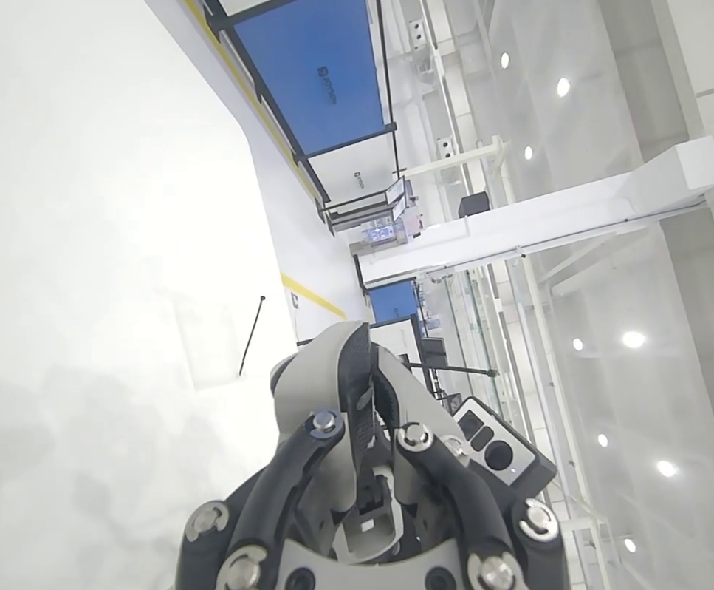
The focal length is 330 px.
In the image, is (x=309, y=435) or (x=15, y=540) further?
(x=15, y=540)

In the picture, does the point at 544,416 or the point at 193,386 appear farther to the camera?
the point at 544,416

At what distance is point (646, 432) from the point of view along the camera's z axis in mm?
2922

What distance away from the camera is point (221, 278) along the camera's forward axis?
42.9 cm

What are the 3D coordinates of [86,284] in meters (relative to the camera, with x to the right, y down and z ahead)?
(-0.192, -0.006, 0.238)

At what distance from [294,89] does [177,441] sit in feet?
7.870

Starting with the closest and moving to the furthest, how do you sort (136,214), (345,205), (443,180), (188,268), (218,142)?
1. (136,214)
2. (188,268)
3. (218,142)
4. (345,205)
5. (443,180)

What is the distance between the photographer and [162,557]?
23.2 centimetres

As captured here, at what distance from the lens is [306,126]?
2.541 meters

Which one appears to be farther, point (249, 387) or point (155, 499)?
point (249, 387)

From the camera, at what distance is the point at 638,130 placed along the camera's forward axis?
2.777 metres

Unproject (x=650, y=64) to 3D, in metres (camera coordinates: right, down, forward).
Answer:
(2.252, -1.740, 2.685)

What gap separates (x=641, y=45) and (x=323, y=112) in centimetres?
253.3

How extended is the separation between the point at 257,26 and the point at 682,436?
417.6cm

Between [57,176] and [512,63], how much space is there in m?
4.995

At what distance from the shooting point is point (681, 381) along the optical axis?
2593 mm

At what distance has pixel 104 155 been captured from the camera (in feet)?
0.942

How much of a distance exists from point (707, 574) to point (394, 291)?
12.513ft

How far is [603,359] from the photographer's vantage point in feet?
10.996

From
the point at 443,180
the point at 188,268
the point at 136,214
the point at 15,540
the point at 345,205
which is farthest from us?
the point at 443,180

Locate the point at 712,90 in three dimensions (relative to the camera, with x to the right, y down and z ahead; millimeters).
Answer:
(2309, -1308, 2249)

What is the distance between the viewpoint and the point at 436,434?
86 millimetres

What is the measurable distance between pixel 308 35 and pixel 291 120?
0.641 meters
